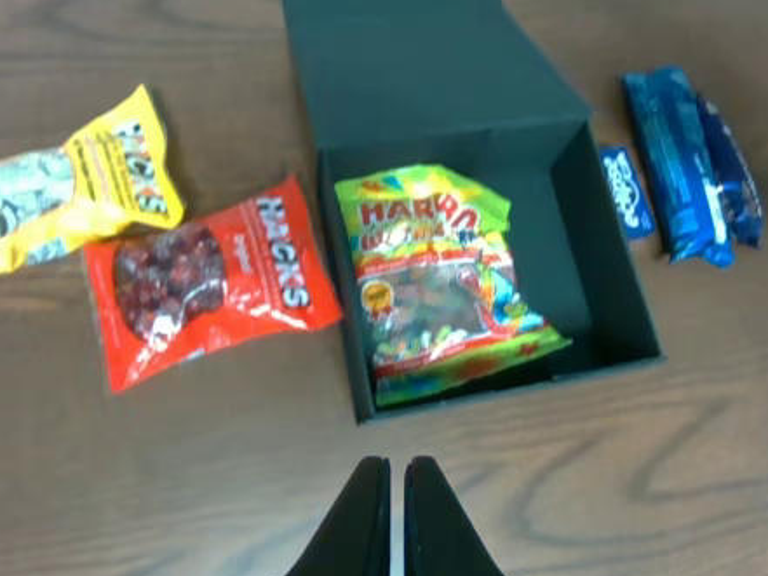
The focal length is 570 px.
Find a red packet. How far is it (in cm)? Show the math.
Pixel: (206, 286)
Endpoints: (99, 320), (315, 249)
Size in pixels = √((315 − 99)² + (320 − 249)²) = 227 px
Real size ≈ 15.5 cm
Distance from the camera = focal length × real size / size in pixels = 570 × 15.5 / 227 = 38.9 cm
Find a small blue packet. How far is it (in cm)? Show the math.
Pixel: (624, 181)
Endpoints: (612, 147), (642, 238)
Size in pixels = √((642 − 612)² + (238 − 147)²) = 96 px
Real size ≈ 8.0 cm
Distance from the camera = focal length × real size / size in pixels = 570 × 8.0 / 96 = 47.5 cm
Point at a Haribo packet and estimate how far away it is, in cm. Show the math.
Pixel: (453, 328)
Endpoints: (423, 166), (473, 377)
Size in pixels = √((473 − 423)² + (377 − 166)²) = 217 px
Real size ≈ 16.1 cm
Distance from the camera = focal length × real size / size in pixels = 570 × 16.1 / 217 = 42.3 cm
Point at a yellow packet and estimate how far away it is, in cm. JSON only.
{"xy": [51, 199], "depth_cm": 38.4}
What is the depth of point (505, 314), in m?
0.41
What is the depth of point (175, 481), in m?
0.38
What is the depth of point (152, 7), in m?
0.48
